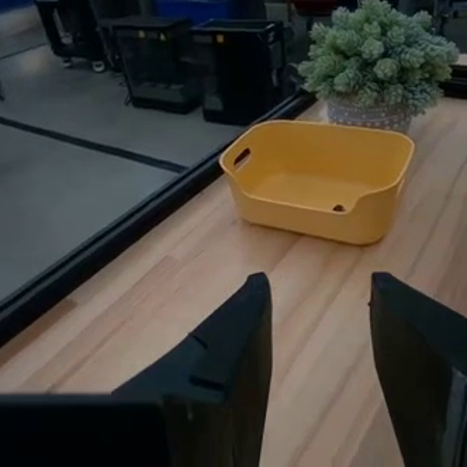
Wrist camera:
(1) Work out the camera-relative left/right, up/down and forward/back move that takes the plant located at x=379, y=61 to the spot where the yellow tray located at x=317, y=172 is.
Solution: Left: 56 mm / down: 102 mm / forward: 26 mm.
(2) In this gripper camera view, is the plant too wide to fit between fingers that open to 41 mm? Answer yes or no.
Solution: Yes.
